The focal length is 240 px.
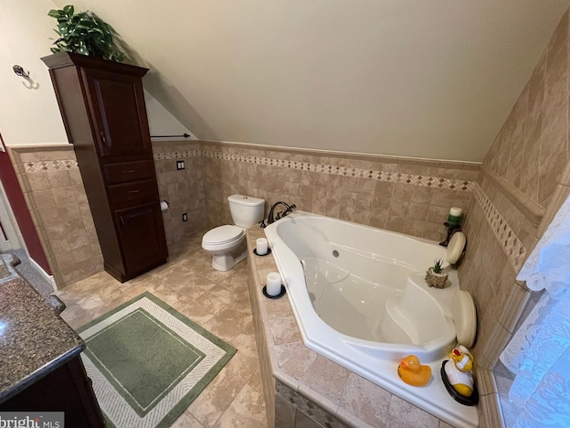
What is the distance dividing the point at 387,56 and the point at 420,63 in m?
0.17

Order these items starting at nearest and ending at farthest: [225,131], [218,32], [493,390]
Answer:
[493,390], [218,32], [225,131]

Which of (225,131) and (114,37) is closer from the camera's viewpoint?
(114,37)

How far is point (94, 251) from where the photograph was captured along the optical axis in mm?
2187

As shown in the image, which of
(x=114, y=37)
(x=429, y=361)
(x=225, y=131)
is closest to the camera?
(x=429, y=361)

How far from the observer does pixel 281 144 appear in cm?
229

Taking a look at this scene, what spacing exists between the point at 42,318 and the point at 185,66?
1.82m

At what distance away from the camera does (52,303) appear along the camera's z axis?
0.73 m

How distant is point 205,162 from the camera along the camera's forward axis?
3000mm

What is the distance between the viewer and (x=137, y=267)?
2.19 meters

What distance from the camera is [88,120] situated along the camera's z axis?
1.68 m

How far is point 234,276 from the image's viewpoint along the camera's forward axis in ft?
7.58

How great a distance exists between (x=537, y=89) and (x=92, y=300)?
304cm

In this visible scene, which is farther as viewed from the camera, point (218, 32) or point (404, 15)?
point (218, 32)

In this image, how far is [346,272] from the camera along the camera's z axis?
209 cm

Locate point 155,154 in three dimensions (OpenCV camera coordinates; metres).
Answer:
(-1.37, -0.63, 2.49)

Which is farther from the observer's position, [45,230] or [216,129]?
[216,129]

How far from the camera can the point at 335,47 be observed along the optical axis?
1.27 meters

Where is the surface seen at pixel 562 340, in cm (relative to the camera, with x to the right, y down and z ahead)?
(50, 23, 42)

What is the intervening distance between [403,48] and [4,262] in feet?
6.37

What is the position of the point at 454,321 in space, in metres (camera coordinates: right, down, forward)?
(0.79, 0.50, 1.10)

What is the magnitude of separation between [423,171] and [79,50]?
2.55 m

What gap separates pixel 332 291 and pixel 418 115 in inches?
55.0
